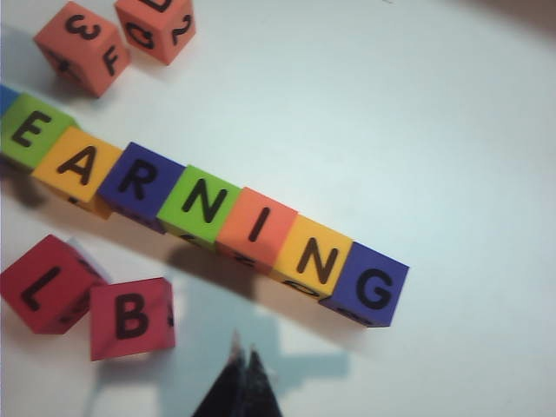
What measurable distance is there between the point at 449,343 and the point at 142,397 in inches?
10.38

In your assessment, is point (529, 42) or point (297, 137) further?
point (529, 42)

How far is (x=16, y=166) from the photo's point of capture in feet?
1.110

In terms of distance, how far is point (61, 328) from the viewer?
0.985 ft

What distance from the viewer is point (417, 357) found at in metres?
0.347

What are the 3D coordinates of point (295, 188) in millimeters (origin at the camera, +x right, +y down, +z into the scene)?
(12, -18, 378)

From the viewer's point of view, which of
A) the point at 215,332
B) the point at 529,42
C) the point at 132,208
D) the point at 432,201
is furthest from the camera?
the point at 529,42

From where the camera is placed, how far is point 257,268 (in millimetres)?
337

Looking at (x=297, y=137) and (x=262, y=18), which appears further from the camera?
(x=262, y=18)

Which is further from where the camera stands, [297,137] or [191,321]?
[297,137]

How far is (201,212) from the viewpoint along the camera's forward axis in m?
0.308

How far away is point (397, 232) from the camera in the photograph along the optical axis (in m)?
0.378

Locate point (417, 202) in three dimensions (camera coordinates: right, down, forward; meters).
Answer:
(0.132, -0.004, 0.390)

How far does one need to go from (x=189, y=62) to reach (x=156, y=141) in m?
0.093

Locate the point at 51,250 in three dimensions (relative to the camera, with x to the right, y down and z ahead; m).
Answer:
(-0.167, 0.031, 0.286)

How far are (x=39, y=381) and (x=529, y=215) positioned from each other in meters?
0.464

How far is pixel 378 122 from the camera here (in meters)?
0.411

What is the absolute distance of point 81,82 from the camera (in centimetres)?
36.7

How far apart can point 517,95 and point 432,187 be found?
15.9cm

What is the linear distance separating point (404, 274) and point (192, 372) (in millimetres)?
188

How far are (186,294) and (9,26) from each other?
1.055 feet

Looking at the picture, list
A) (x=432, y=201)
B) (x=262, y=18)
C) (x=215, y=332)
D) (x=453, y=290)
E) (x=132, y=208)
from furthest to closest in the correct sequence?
1. (x=262, y=18)
2. (x=432, y=201)
3. (x=453, y=290)
4. (x=215, y=332)
5. (x=132, y=208)

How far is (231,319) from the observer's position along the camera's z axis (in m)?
0.336
